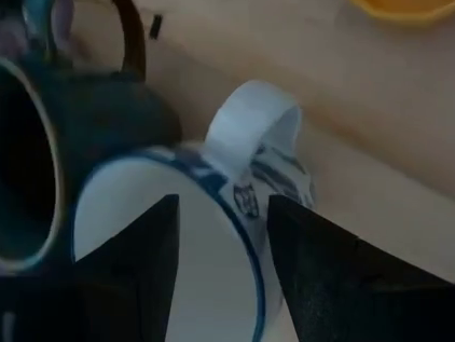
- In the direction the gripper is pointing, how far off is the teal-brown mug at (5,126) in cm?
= 7.9
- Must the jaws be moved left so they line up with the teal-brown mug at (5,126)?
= Yes.
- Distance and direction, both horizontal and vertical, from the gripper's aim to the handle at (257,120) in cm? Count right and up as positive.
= (1.0, 2.4)
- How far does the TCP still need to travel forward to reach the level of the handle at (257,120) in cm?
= 2.1
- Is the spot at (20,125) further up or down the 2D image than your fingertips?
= Up.
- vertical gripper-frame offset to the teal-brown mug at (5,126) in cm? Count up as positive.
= 0.5
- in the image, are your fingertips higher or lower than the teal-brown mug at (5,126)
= Lower.
